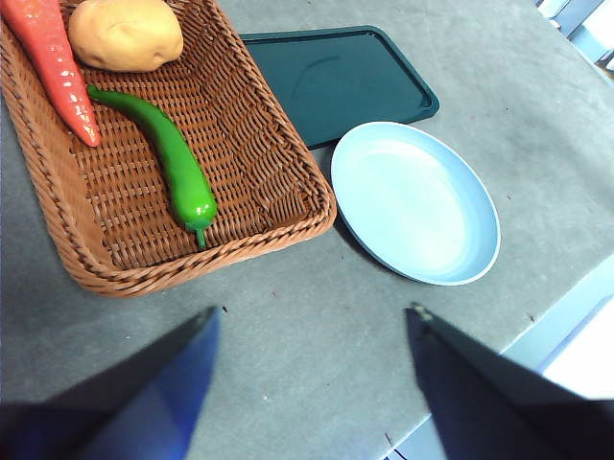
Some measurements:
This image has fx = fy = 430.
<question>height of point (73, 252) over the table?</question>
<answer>It's 6.5 centimetres up.</answer>
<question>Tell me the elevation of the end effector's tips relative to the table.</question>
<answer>The drop is 19.7 centimetres.</answer>
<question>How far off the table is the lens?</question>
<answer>It's 31.5 centimetres up.</answer>
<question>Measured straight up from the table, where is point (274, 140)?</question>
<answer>Its height is 3.8 centimetres.</answer>
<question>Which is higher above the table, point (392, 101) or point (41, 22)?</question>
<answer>Point (41, 22) is higher.</answer>
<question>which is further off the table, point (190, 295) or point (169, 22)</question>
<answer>It's point (169, 22).</answer>
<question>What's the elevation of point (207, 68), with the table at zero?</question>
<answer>Its height is 2.1 centimetres.</answer>
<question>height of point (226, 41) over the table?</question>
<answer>Its height is 4.9 centimetres.</answer>
